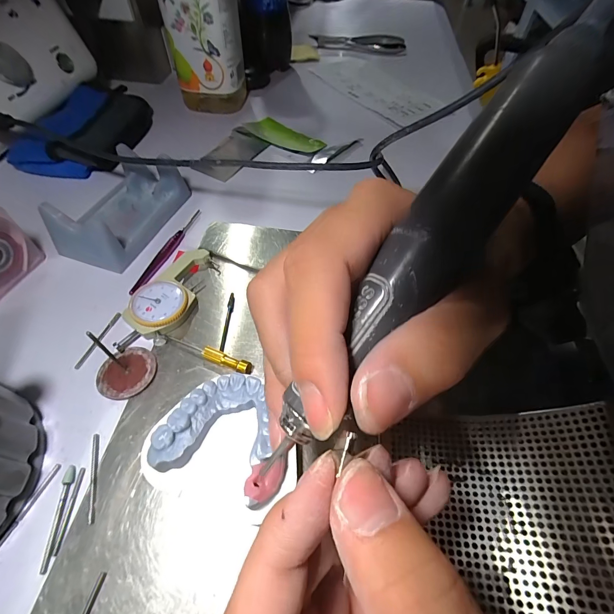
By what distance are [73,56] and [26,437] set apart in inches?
16.63

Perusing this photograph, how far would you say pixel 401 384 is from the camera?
8.7 cm

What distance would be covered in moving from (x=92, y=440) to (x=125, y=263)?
130mm

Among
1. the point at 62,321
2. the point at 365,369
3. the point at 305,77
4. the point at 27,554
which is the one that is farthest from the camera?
the point at 305,77

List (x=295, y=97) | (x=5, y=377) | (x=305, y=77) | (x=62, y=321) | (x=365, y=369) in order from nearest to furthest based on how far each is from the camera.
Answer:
(x=365, y=369)
(x=5, y=377)
(x=62, y=321)
(x=295, y=97)
(x=305, y=77)

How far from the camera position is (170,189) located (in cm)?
29.3

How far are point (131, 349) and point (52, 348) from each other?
0.052 meters

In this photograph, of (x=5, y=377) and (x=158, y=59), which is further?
(x=158, y=59)

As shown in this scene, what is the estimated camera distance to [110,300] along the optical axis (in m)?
0.240

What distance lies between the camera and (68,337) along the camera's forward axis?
22.1 centimetres

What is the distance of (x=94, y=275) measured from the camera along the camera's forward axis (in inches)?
9.94

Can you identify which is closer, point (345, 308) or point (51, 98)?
point (345, 308)

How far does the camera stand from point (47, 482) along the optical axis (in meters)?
0.171

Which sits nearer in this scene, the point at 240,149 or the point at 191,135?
the point at 240,149

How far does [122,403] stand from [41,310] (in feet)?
0.331

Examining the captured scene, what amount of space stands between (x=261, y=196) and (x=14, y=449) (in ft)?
0.833

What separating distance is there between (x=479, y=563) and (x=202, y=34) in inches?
19.09

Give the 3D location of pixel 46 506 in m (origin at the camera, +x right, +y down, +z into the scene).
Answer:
(-0.130, 0.099, 0.163)

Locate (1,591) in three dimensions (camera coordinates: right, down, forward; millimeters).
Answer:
(-136, 127, 146)

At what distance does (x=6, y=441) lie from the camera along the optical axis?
0.156 m

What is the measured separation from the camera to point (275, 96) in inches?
17.40

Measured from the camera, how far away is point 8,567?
15.1cm

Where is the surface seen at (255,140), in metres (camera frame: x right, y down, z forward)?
(-0.057, -0.186, 0.367)
